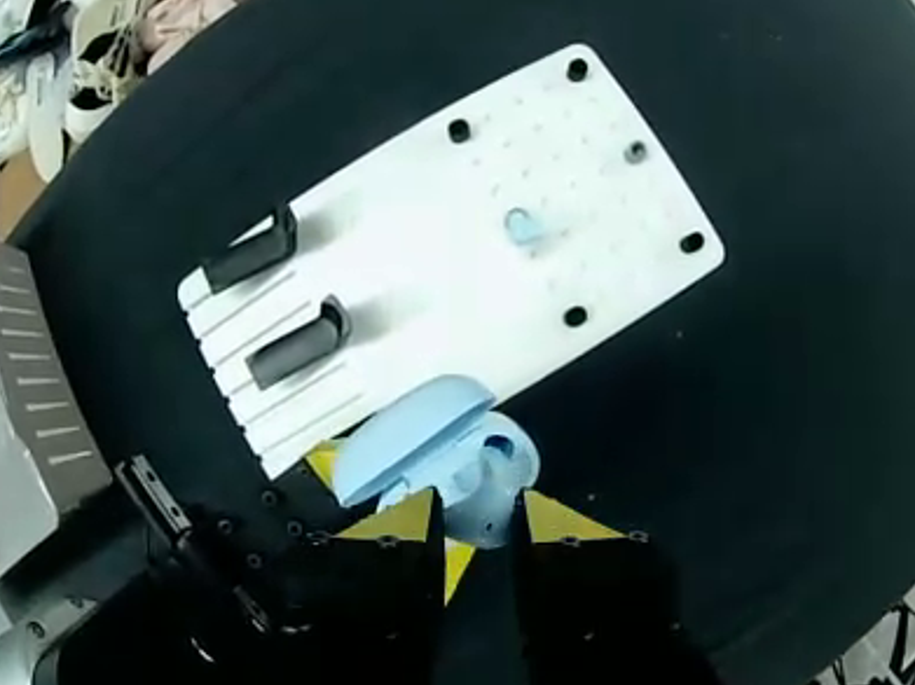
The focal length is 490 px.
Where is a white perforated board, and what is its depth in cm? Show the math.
Location: (406, 239)
Opposite edges: (372, 150), (515, 392)
Apparent size = √((515 − 372)² + (392 − 150)²) = 281 px
True size ≈ 15.8 cm
Distance from the camera = focal length × true size ÷ apparent size = 490 × 15.8 ÷ 281 = 27.6 cm
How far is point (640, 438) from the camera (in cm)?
26.7
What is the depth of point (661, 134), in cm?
27.2
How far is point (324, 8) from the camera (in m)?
0.284
